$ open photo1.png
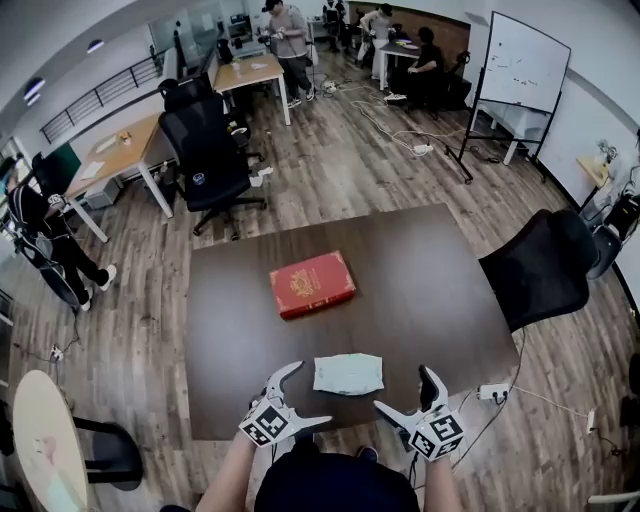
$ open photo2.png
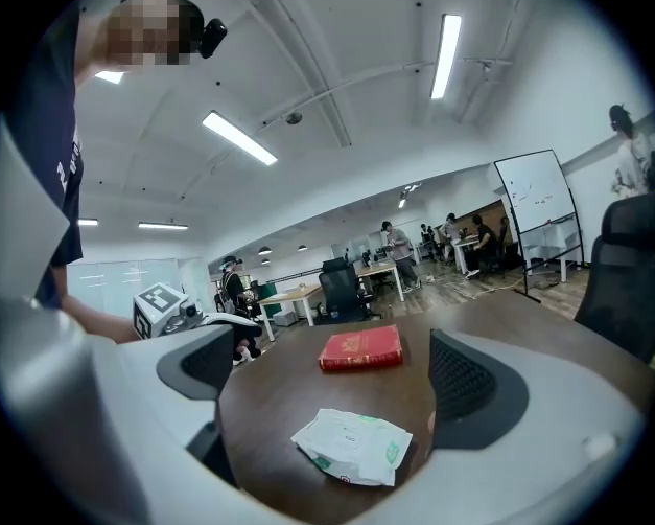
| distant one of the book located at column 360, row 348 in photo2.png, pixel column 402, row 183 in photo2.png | Pixel column 402, row 183 in photo2.png. |
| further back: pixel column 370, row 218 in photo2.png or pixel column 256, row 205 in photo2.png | Pixel column 370, row 218 in photo2.png. |
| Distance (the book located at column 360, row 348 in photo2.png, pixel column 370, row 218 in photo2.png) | 16.5 feet. |
